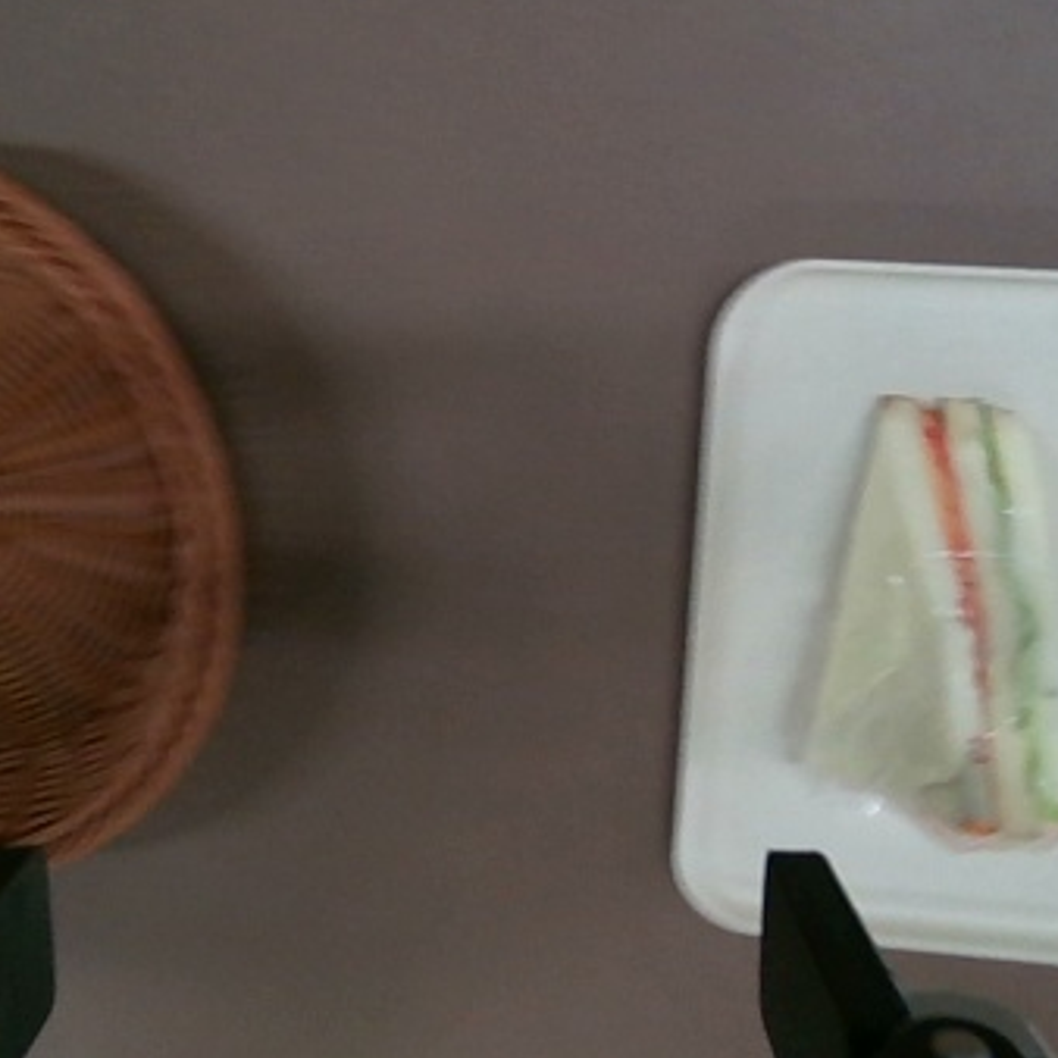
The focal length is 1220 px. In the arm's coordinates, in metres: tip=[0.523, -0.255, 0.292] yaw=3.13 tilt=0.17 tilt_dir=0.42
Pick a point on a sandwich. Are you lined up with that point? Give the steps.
Sandwich: pixel (931, 718)
Where the gripper would land: (589, 433)
Offset right in the image: about 0.122 m
Offset up in the image: about -0.093 m
Image right, in the arm's axes = (cos(yaw), sin(yaw)) = (cos(3.13), sin(3.13)) = (-1.000, 0.012)
Image up, in the arm's axes = (-sin(yaw), cos(yaw)) = (-0.012, -1.000)
Move = offset right * image right + offset up * image up = 0.122 * (-1.000, 0.012) + (-0.093) * (-0.012, -1.000) = (-0.121, 0.094) m
Target = tip + move = (0.523, -0.255) + (-0.121, 0.094) = (0.402, -0.161) m
Distance to move = sqrt((-0.121)^2 + 0.094^2) = 0.153 m
Lined up (within 0.02 m)? 0.153 >= 0.02, so no
